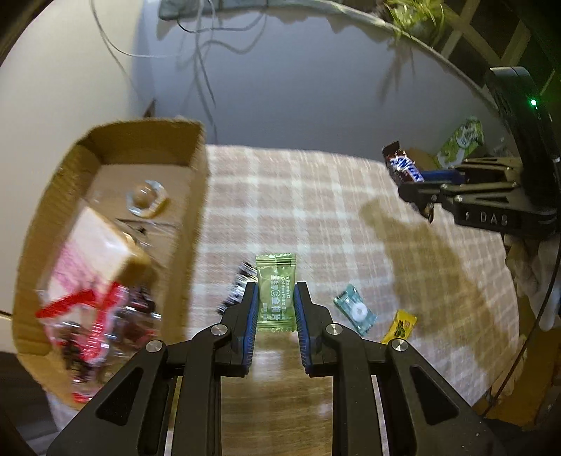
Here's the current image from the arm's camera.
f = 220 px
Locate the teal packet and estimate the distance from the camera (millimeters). (354, 310), 182 mm
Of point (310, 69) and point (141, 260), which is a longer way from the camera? point (310, 69)
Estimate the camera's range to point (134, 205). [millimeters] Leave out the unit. 180
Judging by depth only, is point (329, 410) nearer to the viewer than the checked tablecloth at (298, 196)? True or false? true
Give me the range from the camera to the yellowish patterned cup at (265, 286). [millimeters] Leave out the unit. not in frame
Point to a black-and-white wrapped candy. (238, 284)
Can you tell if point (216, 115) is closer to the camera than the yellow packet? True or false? false
